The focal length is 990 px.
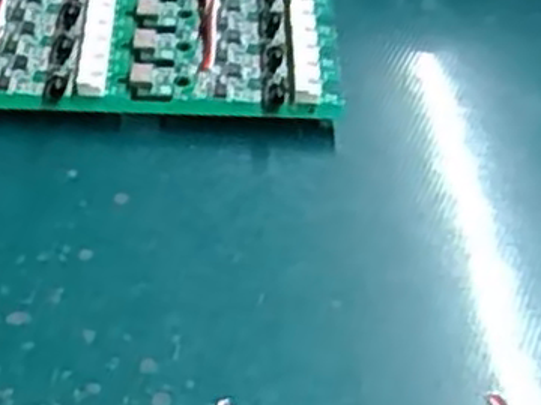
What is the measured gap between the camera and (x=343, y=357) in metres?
0.24

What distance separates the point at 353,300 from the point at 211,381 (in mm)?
44

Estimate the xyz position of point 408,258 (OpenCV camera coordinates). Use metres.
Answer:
(0.037, 0.015, 0.264)

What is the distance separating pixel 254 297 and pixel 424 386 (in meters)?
0.05

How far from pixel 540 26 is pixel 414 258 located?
11.4 cm

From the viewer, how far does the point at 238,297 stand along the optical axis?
253 mm

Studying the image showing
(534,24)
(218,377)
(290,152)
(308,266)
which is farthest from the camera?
(534,24)

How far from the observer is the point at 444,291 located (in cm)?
25.9

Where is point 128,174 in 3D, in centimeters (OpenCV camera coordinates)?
(-4.0, -0.8, 28.1)

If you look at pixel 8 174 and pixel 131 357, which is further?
pixel 8 174

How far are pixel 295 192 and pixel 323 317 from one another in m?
0.04

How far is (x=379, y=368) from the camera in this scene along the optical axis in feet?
0.80

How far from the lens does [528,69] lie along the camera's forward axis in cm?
31.8

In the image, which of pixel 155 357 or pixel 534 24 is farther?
pixel 534 24

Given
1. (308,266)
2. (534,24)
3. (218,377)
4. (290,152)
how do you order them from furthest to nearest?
(534,24) → (290,152) → (308,266) → (218,377)

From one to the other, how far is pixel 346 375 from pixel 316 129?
81mm

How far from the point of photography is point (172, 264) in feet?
0.85

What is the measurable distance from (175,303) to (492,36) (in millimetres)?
149

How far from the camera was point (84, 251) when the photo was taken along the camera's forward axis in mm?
262

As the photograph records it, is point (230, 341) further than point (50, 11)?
No

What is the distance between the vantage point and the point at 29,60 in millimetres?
295

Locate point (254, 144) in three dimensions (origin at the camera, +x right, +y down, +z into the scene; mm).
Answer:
(-5, -17, 288)

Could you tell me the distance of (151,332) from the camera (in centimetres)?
24.6
